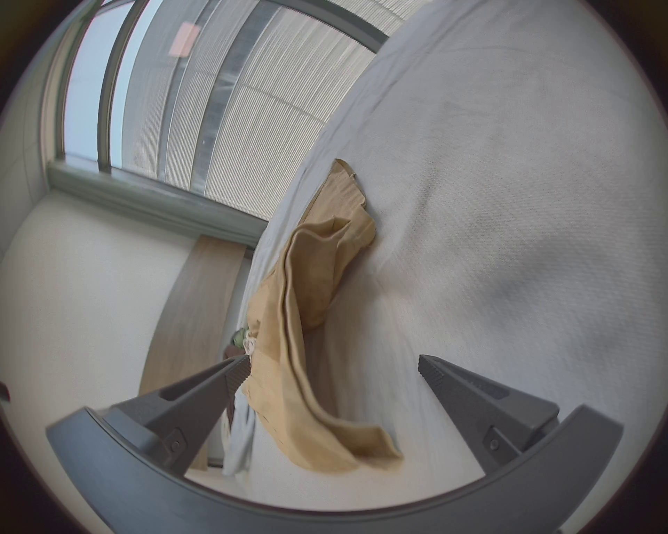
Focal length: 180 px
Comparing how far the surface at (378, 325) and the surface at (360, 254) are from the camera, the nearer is the surface at (378, 325).
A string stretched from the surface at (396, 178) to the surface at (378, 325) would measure fourteen centimetres.
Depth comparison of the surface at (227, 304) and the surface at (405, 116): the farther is the surface at (227, 304).
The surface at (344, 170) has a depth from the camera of twenty-seven centimetres.
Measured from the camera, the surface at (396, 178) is sixteen centimetres away.
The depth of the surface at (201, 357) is seventy-eight centimetres.
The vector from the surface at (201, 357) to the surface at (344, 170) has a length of one hundred eleven centimetres.
